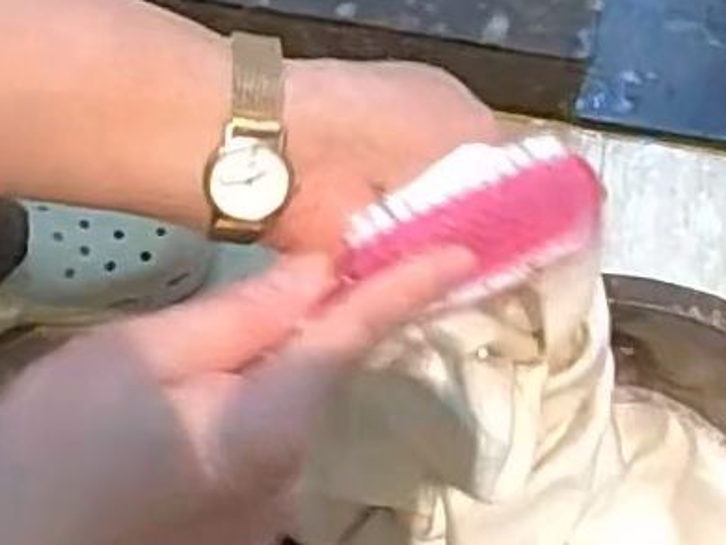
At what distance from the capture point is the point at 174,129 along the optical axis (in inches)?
12.65

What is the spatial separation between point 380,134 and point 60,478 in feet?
0.437

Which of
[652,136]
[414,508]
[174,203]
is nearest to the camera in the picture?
[174,203]

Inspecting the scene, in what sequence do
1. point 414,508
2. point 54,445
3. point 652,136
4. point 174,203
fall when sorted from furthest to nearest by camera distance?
point 652,136 > point 414,508 > point 174,203 > point 54,445

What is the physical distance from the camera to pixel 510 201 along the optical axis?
1.094 ft

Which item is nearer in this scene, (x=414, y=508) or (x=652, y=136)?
(x=414, y=508)

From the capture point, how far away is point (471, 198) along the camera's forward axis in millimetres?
330

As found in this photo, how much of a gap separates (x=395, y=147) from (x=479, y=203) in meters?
0.030

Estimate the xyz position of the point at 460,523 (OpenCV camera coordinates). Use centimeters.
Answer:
(3.9, 9.9, 44.1)

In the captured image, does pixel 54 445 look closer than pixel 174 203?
Yes

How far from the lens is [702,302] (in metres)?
0.435

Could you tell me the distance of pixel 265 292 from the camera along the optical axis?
31.3 cm

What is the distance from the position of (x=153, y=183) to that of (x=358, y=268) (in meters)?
0.064

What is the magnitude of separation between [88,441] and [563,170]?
6.20 inches

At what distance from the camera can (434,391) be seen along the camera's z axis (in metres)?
0.360

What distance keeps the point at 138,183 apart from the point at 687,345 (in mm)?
258

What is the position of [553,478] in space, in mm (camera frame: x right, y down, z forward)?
(73, 79, 422)

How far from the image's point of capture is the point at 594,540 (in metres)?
0.503

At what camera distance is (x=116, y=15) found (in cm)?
31.8

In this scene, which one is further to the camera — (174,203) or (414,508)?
(414,508)

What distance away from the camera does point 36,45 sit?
30.5 cm

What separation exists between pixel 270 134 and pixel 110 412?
94 mm

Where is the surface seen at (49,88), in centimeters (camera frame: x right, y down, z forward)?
(-8.4, -5.0, 30.8)
